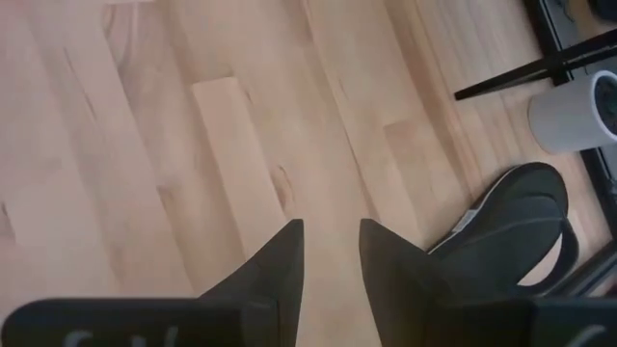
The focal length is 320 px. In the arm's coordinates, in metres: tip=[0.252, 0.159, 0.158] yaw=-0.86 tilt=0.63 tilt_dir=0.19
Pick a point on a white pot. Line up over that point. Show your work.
White pot: at (578, 115)
Spot straight below the gripper: (248, 230)
Gap right in the image ≈ 0.396 m
Gap up in the image ≈ 0.142 m
Image right, in the arm's axes = (cos(yaw), sin(yaw)) = (cos(-0.86), sin(-0.86)) = (0.652, -0.758)
Image up, in the arm's axes = (-sin(yaw), cos(yaw)) = (0.758, 0.652)
Move = gap right · image right + gap up · image up = 0.396 · (0.652, -0.758) + 0.142 · (0.758, 0.652) = (0.366, -0.208) m
Target = tip + move = (0.252, 0.159) + (0.366, -0.208) = (0.618, -0.049) m
Distance to move = √(0.366² + (-0.208)²) = 0.421 m
Lined up before the move (within 0.02 m)? 0.421 ≥ 0.02, so no
